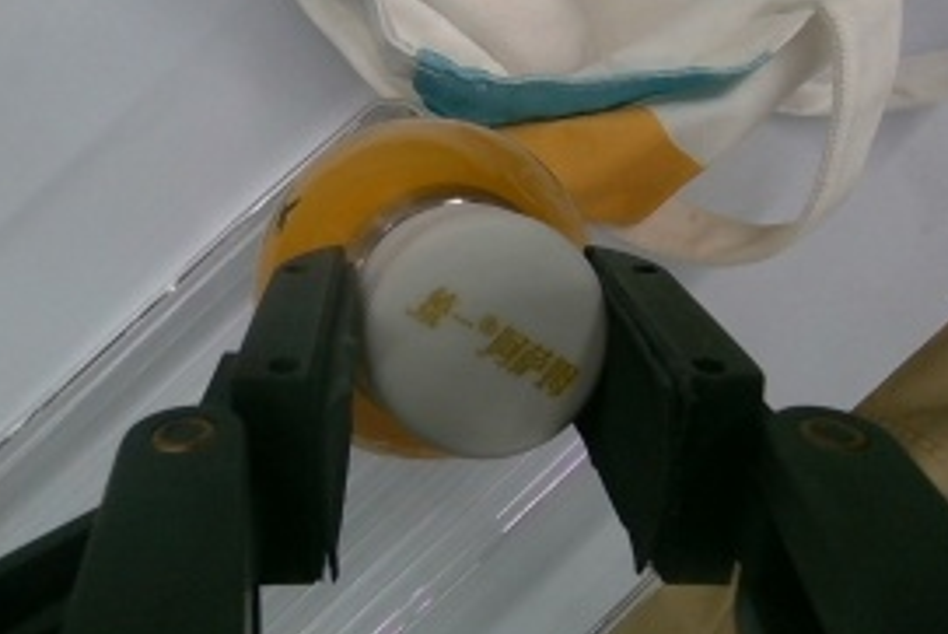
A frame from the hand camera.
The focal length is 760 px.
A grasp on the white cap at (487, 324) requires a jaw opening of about 2.9 centimeters.
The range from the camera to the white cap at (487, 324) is 9.2 centimeters.
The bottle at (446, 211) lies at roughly 9.3 centimeters from the camera.
